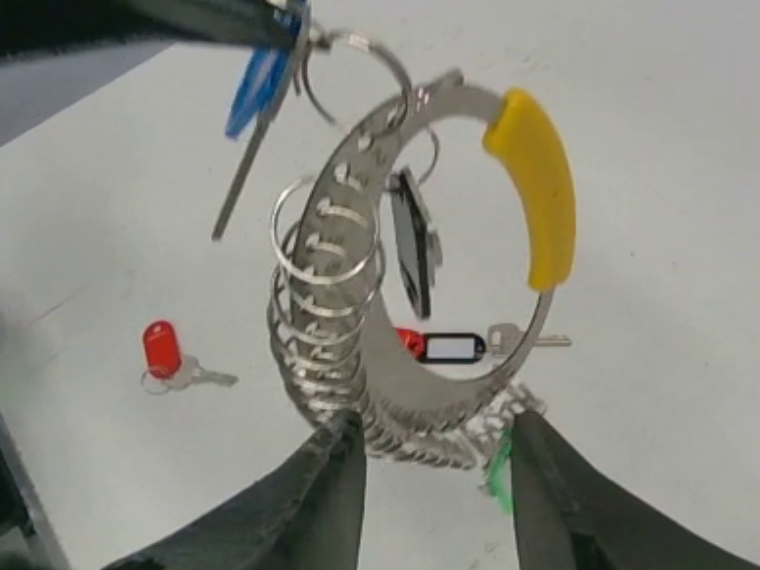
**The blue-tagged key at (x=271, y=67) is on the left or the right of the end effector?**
Left.

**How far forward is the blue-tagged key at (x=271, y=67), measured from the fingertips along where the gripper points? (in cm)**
4.7 centimeters.

